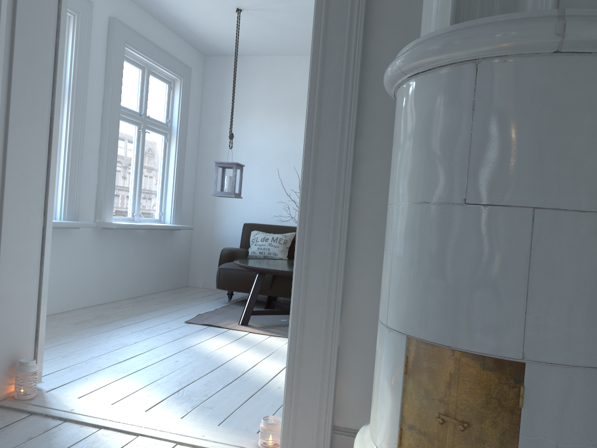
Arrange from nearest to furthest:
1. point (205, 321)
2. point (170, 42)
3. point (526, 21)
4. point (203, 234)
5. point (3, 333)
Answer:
1. point (526, 21)
2. point (3, 333)
3. point (205, 321)
4. point (170, 42)
5. point (203, 234)

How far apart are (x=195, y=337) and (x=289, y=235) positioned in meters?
2.12

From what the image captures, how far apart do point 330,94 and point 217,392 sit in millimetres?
1614

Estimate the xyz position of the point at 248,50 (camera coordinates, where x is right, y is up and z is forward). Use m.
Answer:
(-0.57, 2.11, 5.95)

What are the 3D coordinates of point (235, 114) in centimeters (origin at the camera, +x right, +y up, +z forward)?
(-75, 142, 618)

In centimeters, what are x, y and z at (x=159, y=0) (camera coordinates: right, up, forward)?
(-128, 214, 475)

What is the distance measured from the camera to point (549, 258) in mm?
1048

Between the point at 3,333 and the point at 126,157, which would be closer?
the point at 3,333

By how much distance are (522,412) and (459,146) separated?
0.58m

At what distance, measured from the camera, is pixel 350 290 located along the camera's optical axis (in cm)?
180

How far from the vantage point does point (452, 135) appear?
1155 millimetres

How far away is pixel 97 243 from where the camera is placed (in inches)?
181

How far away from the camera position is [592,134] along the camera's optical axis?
1034 mm

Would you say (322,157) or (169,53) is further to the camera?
(169,53)

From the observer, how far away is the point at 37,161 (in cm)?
233

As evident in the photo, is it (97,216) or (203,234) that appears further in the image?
(203,234)

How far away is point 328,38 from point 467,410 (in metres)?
1.26

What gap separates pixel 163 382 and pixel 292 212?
11.6 feet

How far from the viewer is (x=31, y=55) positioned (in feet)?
7.38

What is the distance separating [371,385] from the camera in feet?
5.83

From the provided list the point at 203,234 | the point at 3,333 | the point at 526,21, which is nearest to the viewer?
the point at 526,21

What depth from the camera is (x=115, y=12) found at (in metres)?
4.57

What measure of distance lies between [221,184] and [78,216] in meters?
1.25
